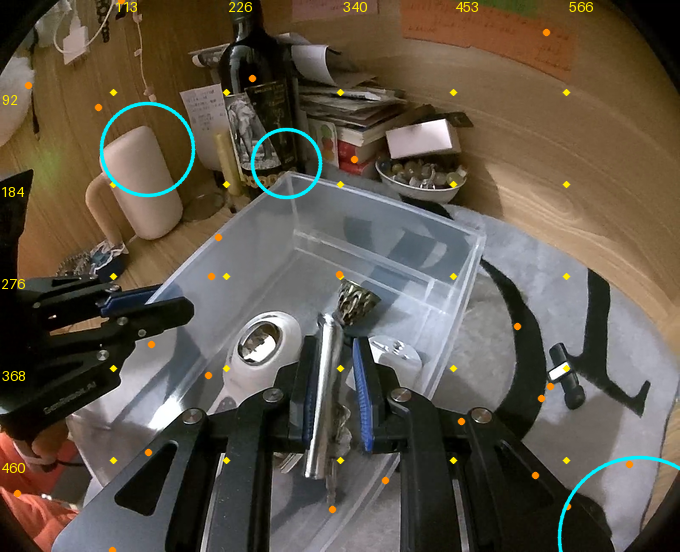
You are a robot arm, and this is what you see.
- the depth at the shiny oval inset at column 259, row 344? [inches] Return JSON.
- {"result_in": 6.0}
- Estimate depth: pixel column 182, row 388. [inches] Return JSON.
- {"result_in": 6.7}
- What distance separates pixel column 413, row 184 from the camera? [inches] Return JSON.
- {"result_in": 10.0}
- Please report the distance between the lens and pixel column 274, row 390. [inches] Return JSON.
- {"result_in": 3.2}
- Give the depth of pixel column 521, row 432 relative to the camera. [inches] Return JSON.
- {"result_in": 5.2}
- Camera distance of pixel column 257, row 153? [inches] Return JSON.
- {"result_in": 9.1}
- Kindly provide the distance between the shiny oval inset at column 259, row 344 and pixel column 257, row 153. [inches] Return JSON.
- {"result_in": 7.4}
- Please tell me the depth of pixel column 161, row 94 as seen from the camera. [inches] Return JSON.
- {"result_in": 9.4}
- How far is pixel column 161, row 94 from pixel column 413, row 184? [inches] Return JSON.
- {"result_in": 14.4}
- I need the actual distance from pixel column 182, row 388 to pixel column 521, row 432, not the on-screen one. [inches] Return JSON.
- {"result_in": 10.3}
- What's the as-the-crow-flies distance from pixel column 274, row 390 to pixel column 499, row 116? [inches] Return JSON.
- {"result_in": 13.4}
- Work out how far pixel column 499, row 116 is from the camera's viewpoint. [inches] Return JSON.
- {"result_in": 8.4}
